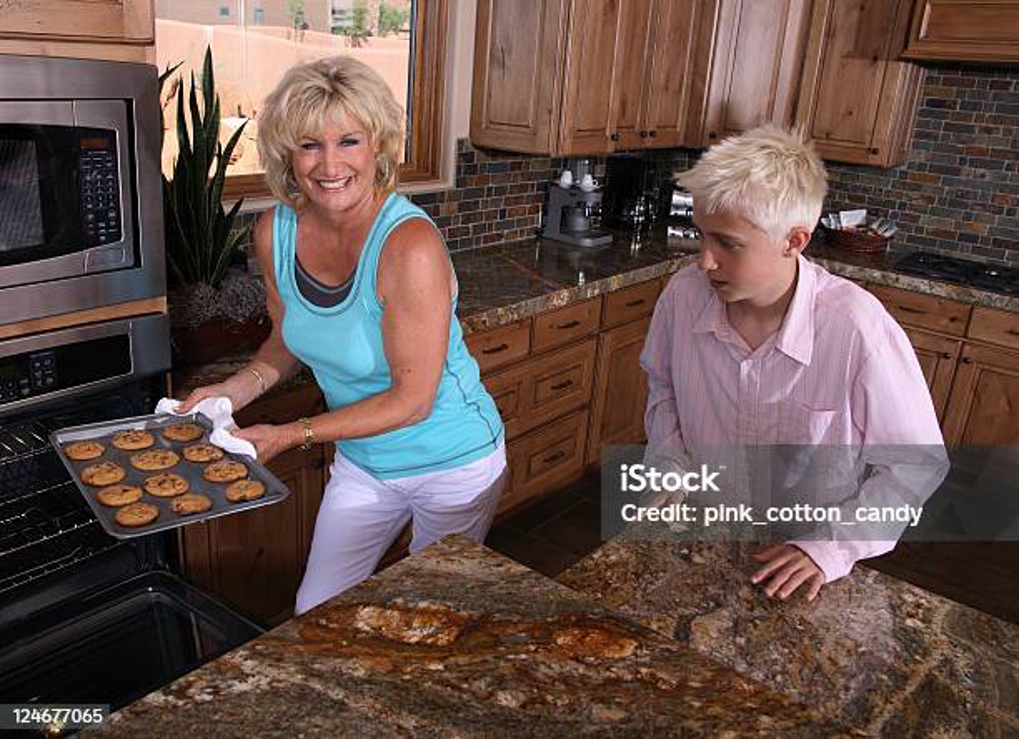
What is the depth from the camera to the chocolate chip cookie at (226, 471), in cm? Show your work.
Edges: (203, 472), (248, 470)
True size across the view ≈ 7.6 cm
Size in pixels = √((248 − 203)² + (472 − 470)²) = 45 px
Focal length ≈ 900 px
Distance from the camera = focal length × true size / size in pixels = 900 × 7.6 / 45 = 152.0 cm
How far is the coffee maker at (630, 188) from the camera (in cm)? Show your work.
Edges: (631, 154), (631, 232)
True size across the view ≈ 36.1 cm
Size in pixels = 232 − 154 = 78 px
Distance from the camera = focal length × true size / size in pixels = 900 × 36.1 / 78 = 416.5 cm
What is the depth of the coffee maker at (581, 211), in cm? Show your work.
Edges: (541, 232), (611, 232)
True size across the view ≈ 29.8 cm
Size in pixels = 611 − 541 = 70 px
Distance from the camera = focal length × true size / size in pixels = 900 × 29.8 / 70 = 383.1 cm
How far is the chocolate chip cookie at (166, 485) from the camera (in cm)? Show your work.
Edges: (144, 486), (188, 485)
True size across the view ≈ 7.3 cm
Size in pixels = √((188 − 144)² + (486 − 485)²) = 44 px
Distance from the camera = focal length × true size / size in pixels = 900 × 7.3 / 44 = 149.3 cm
